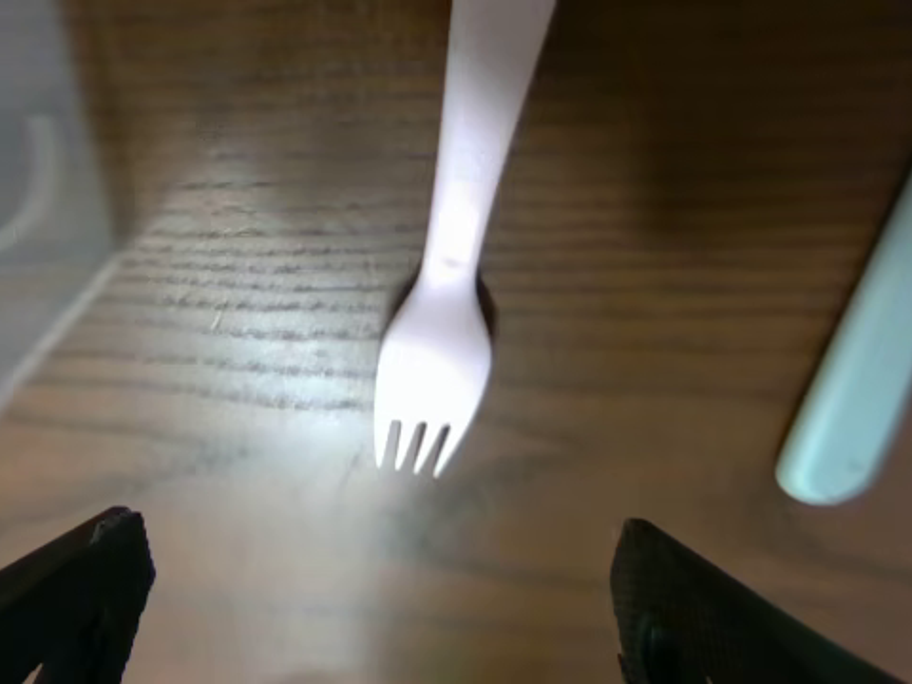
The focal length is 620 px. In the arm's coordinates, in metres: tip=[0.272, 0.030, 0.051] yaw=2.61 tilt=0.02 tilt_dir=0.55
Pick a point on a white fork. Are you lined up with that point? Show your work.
White fork: at (436, 358)
Going straight down, the gripper lands at: (376, 385)
Offset right in the image ≈ 0.013 m
Offset up in the image ≈ 0.009 m
Image right, in the arm's axes = (cos(yaw), sin(yaw)) = (cos(2.61), sin(2.61)) = (-0.862, 0.507)
Image up, in the arm's axes = (-sin(yaw), cos(yaw)) = (-0.507, -0.862)
Move = offset right × image right + offset up × image up = 0.013 × (-0.862, 0.507) + 0.009 × (-0.507, -0.862) = (-0.016, -0.001) m
Target = tip + move = (0.272, 0.030) + (-0.016, -0.001) = (0.256, 0.029) m
Distance to move = √((-0.016)² + (-0.001)²) = 0.016 m
Lined up (within 0.02 m)? 0.016 < 0.02, so yes
